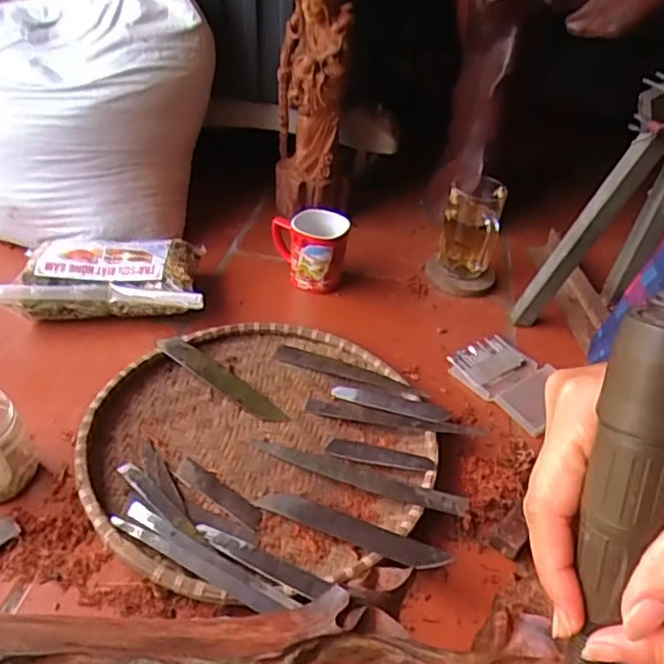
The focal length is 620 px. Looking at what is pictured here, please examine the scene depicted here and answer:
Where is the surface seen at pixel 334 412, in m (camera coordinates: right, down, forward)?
(0.002, 0.087, 0.665)

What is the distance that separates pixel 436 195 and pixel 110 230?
1.670 ft

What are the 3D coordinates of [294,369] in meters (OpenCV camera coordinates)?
(-0.043, 0.043, 0.722)

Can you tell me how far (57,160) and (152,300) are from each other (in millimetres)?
251

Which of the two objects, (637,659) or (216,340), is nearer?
(637,659)

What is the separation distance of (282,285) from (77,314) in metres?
0.265

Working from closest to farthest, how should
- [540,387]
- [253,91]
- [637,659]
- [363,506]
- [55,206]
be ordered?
[637,659]
[363,506]
[540,387]
[55,206]
[253,91]

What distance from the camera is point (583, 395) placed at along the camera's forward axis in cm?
22.2

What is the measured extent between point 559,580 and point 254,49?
0.960 meters

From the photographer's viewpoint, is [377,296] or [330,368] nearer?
[330,368]

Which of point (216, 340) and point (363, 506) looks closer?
point (363, 506)

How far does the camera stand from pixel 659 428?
18.7 centimetres

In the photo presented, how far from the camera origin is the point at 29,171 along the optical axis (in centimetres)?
81.5

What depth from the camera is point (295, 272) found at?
0.850 metres

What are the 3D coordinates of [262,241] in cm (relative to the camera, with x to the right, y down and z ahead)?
(-10.7, -14.0, 95.6)

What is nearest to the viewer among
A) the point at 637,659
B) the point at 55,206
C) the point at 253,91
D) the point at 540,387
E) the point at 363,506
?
the point at 637,659

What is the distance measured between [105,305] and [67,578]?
13.42 inches

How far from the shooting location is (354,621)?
27.6 cm

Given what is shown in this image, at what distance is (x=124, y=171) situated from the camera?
0.852m

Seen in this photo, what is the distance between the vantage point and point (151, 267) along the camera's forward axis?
76.1 cm

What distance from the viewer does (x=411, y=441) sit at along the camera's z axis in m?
0.642

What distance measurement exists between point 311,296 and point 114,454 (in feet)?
1.119

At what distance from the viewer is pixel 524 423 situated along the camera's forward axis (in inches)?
26.80
